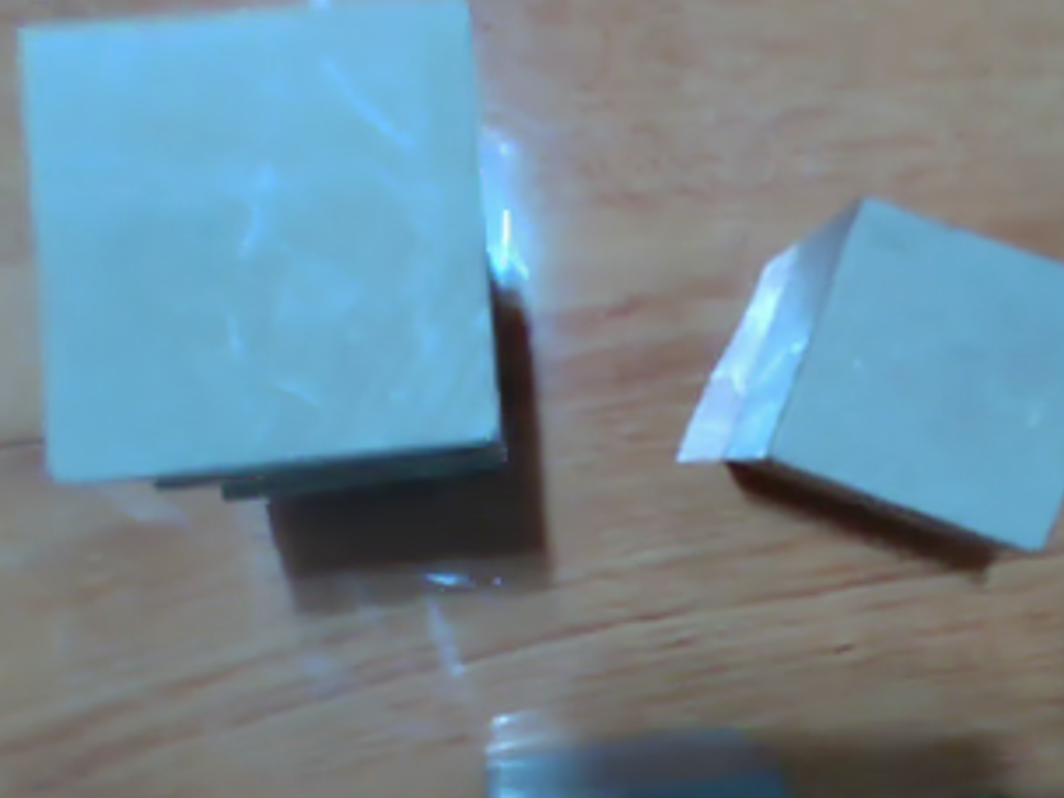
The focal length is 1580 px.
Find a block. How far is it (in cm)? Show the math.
Location: (250, 134)
Edges: (40, 265), (480, 233)
Apparent size = sqrt((480 - 40)^2 + (265 - 233)^2) = 441 px
Real size: about 5.6 cm
Depth = focal length * real size / apparent size = 1580 * 5.6 / 441 = 20.1 cm
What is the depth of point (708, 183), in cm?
38.0
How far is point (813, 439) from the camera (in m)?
0.319
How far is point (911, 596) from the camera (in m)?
0.380
